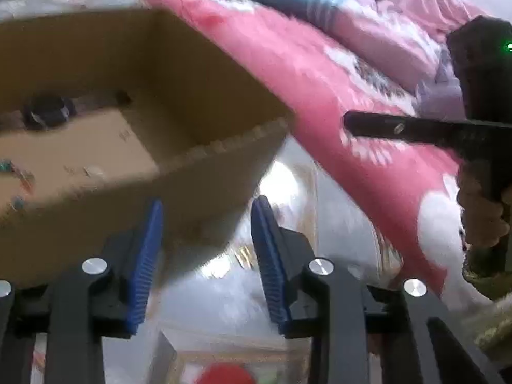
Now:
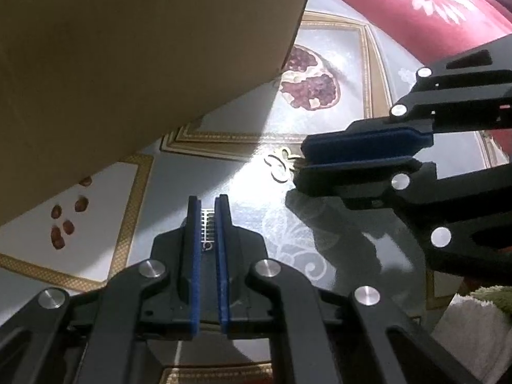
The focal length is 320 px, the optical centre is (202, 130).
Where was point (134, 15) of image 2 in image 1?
[190, 190]
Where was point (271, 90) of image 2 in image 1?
[240, 213]
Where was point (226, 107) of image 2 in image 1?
[215, 222]
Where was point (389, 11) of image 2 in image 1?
[333, 155]
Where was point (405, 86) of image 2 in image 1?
[328, 214]
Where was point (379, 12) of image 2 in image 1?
[325, 154]
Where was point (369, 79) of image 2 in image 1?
[305, 209]
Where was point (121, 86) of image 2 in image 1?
[173, 215]
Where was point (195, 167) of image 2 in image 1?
[196, 254]
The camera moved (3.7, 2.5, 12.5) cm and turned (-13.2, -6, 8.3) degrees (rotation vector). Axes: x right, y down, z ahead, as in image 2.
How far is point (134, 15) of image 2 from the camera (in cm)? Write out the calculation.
Match in image 1: (190, 190)
Lens distortion: too large to triangulate
Depth ~ 9.0 cm
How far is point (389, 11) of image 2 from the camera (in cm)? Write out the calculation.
Match in image 1: (333, 155)
Lens distortion: too large to triangulate
Depth ~ 23.9 cm
